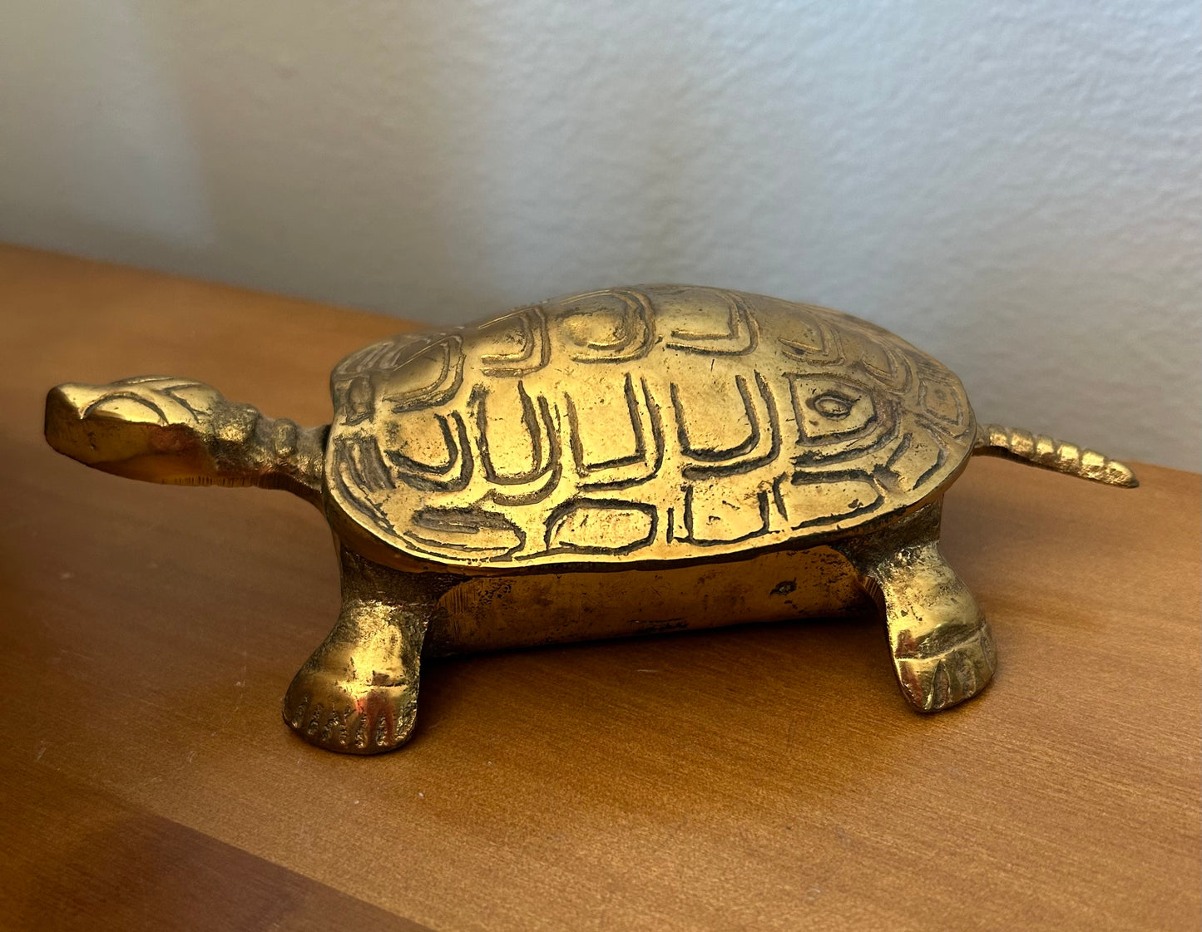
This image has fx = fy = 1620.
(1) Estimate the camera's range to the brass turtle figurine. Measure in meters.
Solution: 0.278m
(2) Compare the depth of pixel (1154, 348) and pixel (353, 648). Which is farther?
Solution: Pixel (1154, 348)
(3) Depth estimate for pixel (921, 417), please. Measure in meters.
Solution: 0.295m
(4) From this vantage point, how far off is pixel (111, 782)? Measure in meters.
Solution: 0.276m
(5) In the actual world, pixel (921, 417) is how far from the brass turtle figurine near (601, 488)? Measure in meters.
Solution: 0.062m
